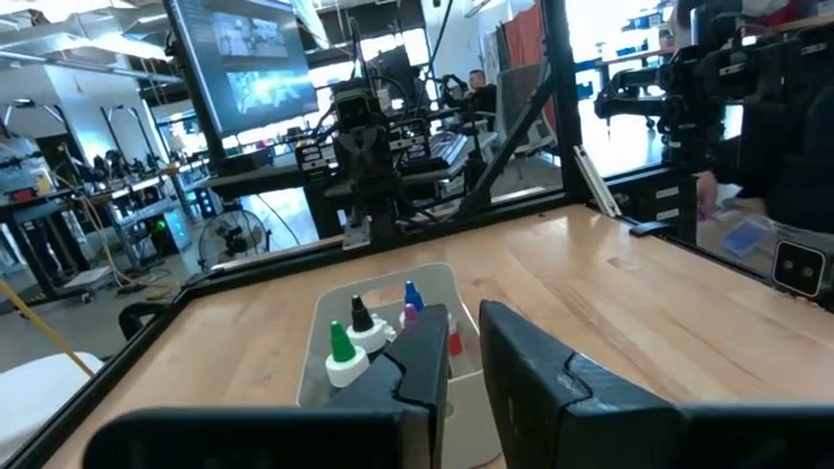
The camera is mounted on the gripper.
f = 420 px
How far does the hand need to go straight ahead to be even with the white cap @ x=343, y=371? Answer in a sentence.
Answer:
The along-axis distance from the fingertips to the white cap @ x=343, y=371 works out to 12.9 cm.
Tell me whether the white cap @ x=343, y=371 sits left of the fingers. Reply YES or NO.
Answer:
YES
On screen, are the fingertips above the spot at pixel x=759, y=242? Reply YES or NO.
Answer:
NO.
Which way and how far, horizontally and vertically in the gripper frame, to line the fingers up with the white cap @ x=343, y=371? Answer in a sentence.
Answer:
The sideways and vertical offset from the gripper's axis to the white cap @ x=343, y=371 is 6.0 cm left and 11.7 cm down.
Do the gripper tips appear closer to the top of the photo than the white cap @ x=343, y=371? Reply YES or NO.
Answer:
YES.
